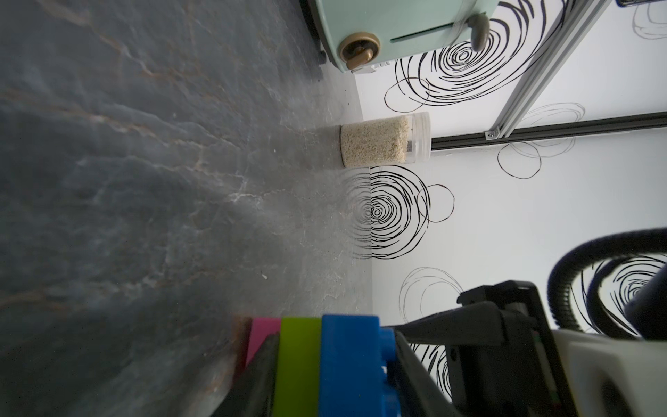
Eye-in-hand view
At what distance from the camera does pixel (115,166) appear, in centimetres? ~6.2 cm.
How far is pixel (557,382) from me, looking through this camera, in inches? ~4.5 in.
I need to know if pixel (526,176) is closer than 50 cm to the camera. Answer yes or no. No.
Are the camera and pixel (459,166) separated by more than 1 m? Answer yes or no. No.
